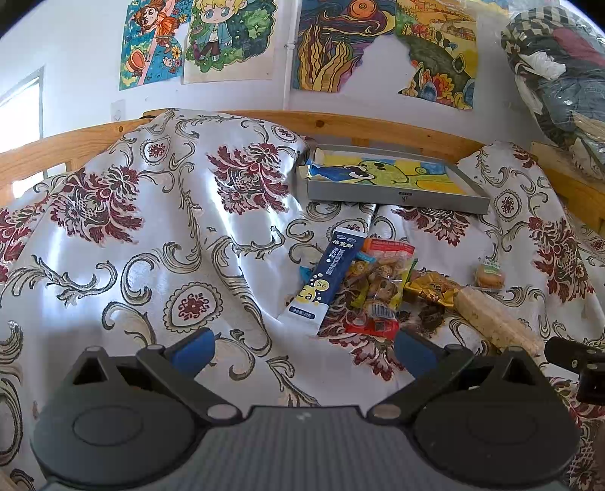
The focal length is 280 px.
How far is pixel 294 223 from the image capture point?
1.495ft

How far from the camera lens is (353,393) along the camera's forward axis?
0.212 m

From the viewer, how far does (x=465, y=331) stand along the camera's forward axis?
0.264m

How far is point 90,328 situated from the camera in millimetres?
193

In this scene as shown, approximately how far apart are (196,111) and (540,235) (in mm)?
710

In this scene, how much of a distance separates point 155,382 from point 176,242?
30.6 cm

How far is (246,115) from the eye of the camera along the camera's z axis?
0.629m

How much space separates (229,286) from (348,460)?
0.259m

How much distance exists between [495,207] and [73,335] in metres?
0.691

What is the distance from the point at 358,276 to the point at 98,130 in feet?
1.911

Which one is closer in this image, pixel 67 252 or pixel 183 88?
pixel 67 252

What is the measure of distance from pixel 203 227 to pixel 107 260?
12.8 centimetres

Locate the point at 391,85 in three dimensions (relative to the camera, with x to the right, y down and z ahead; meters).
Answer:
(0.237, -0.485, 0.631)

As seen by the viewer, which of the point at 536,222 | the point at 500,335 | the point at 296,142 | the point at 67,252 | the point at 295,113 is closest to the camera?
the point at 67,252

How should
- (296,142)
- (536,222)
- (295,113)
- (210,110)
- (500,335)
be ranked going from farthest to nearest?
1. (210,110)
2. (295,113)
3. (296,142)
4. (536,222)
5. (500,335)

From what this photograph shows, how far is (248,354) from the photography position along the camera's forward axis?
224 millimetres

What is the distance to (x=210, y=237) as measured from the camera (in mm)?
322

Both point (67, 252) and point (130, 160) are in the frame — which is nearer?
point (67, 252)

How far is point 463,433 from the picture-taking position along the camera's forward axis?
45 mm

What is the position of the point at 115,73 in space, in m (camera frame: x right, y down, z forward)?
(-0.617, -0.615, 0.595)

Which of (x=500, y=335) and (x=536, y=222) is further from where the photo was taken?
(x=536, y=222)

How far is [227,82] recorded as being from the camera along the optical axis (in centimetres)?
63.9

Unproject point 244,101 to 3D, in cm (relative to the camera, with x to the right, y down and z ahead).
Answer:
(-16.8, -44.2, 66.9)
